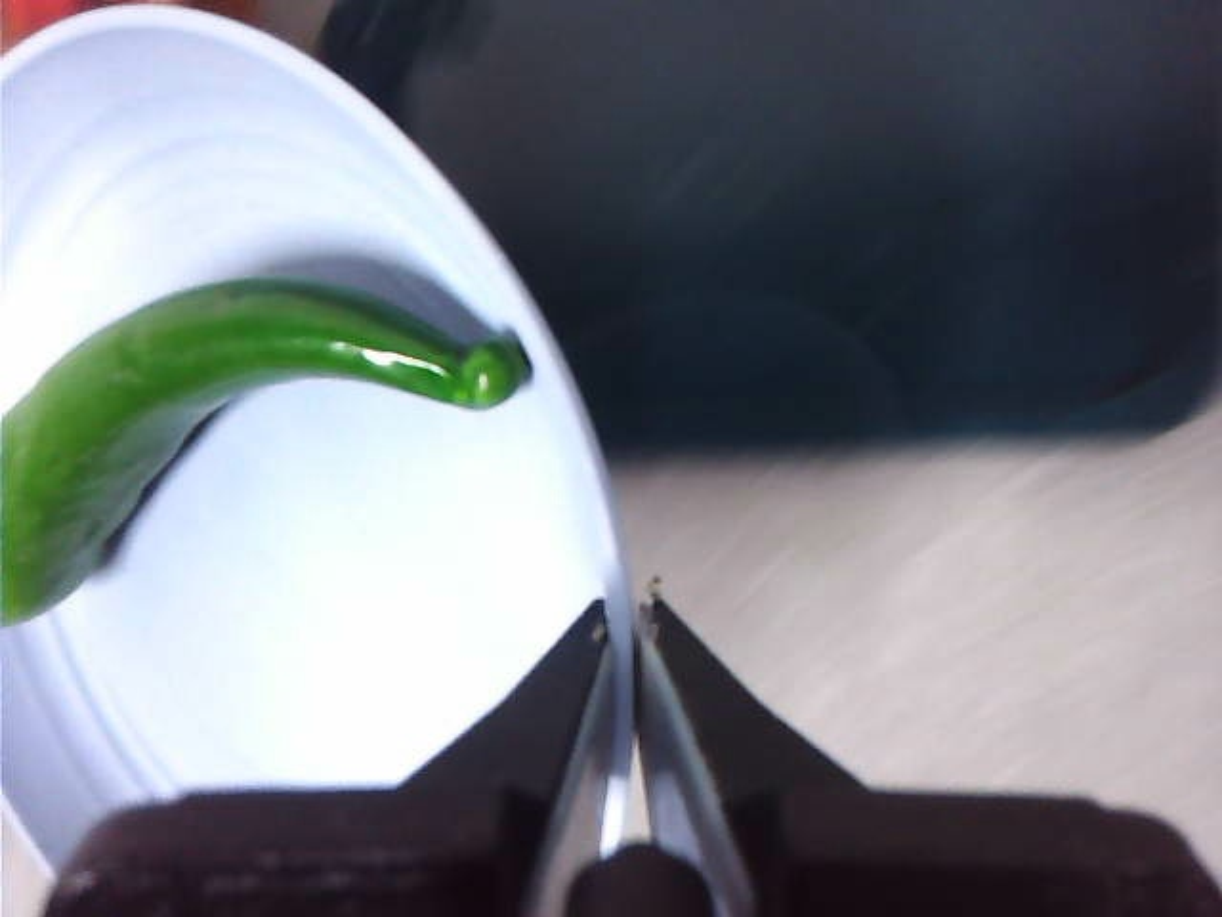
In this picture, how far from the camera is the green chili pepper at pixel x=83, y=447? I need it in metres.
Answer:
0.17 m
